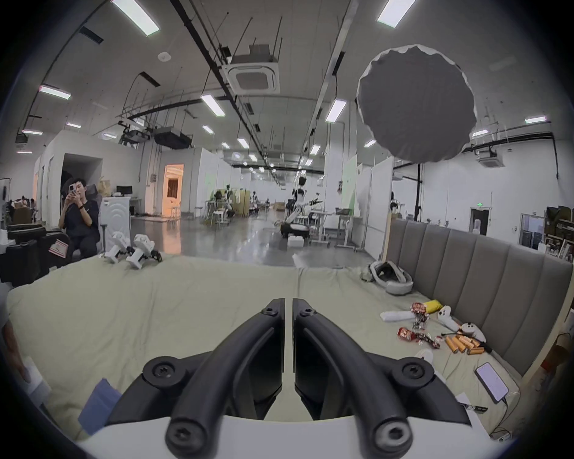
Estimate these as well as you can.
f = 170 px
> Report the depth value at pixel 256,219. A rough figure will do.
6.8 m
> Report the depth value at pixel 240,207. A rough figure will do.
7.0 m
> Check if pixel 372,232 is closer to camera than pixel 338,128. (Y/N)
Y
> From the camera, how far is pixel 198,319? A rough figure will do.
0.5 m
> In this image, is pixel 333,257 over 2 m away from the camera? (Y/N)
Y
> How much is the distance from pixel 256,219 to pixel 372,232? A rough figure will do.
4.7 m
> What's the as-the-crow-flies distance from pixel 198,319 to pixel 240,207? A rough figure will do.
6.8 m
